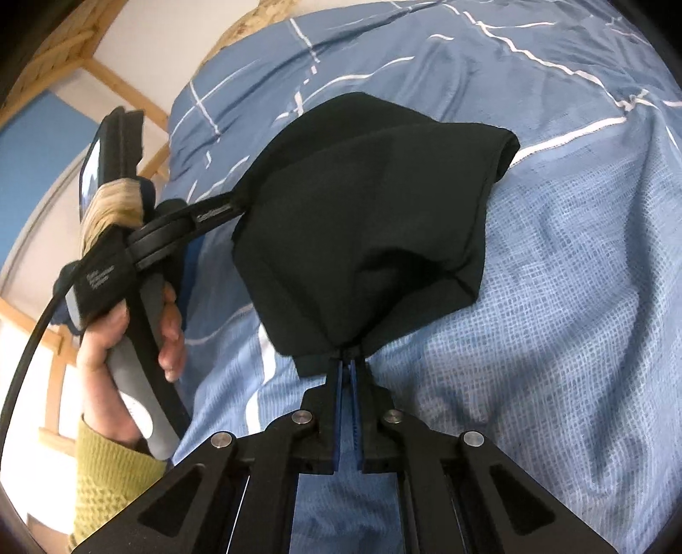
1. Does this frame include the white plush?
No.
2. the depth at the blue duvet at (554, 298)? Don't guess: give "unknown" if it isn't shown.
3.1 in.
